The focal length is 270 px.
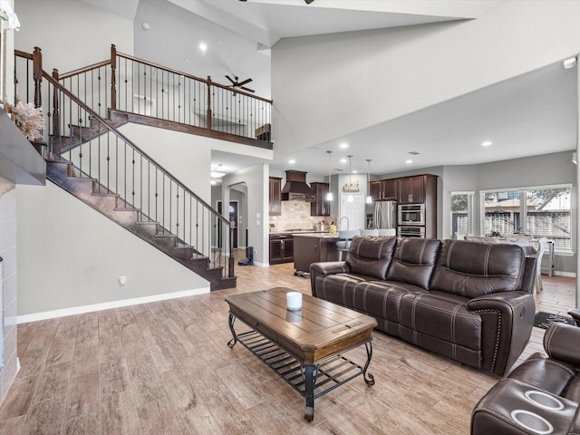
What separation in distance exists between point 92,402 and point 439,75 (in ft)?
15.5

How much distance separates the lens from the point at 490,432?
0.97m

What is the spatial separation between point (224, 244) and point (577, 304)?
928 centimetres

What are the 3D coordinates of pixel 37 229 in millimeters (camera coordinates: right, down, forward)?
(-3148, 153, 3420)

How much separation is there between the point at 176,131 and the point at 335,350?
475 cm

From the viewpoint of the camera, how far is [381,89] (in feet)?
13.6

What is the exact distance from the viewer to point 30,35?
4.73 m

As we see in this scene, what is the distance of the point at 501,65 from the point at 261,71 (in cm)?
598

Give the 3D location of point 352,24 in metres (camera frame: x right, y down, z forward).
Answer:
(0.98, -2.98, 4.25)

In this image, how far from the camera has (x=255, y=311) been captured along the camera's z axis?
226 cm

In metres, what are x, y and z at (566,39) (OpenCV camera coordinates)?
(2.52, -1.62, 2.50)

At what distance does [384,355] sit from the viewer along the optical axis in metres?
2.54

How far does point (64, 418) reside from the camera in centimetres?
175

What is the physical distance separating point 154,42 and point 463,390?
806cm

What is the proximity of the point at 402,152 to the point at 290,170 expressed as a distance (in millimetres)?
3449

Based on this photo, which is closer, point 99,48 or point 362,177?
point 99,48

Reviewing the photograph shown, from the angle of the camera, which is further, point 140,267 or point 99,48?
point 99,48

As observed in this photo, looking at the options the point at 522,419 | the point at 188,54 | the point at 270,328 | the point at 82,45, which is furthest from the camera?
the point at 188,54

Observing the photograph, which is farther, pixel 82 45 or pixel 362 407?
pixel 82 45

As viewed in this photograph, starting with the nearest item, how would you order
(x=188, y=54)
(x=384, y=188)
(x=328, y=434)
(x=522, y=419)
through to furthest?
(x=522, y=419) → (x=328, y=434) → (x=188, y=54) → (x=384, y=188)

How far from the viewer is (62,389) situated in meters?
2.04

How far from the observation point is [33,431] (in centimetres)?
164

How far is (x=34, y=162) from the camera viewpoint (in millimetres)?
1684
